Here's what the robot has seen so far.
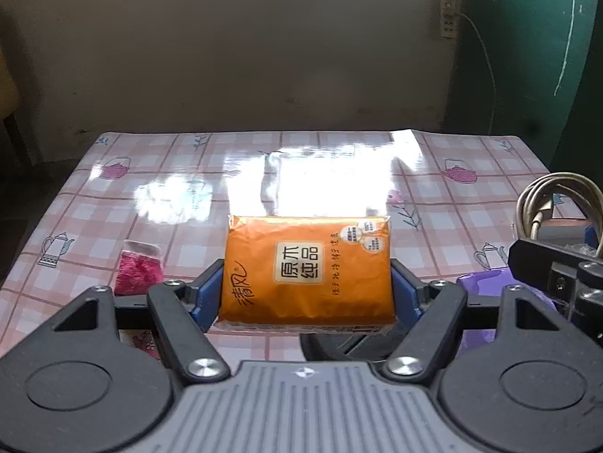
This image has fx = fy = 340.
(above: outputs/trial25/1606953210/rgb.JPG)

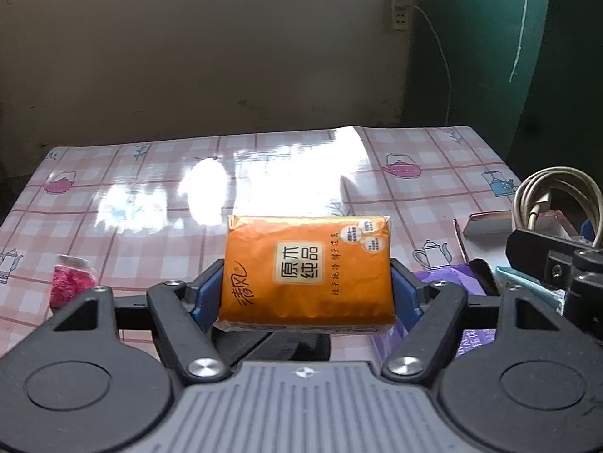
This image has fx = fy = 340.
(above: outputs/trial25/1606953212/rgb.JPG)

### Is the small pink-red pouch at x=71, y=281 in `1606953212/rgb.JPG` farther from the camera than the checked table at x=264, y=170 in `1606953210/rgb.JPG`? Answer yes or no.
No

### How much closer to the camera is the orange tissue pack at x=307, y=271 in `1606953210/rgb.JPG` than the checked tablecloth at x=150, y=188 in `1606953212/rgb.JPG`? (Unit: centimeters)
35

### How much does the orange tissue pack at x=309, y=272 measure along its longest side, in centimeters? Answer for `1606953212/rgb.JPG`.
6

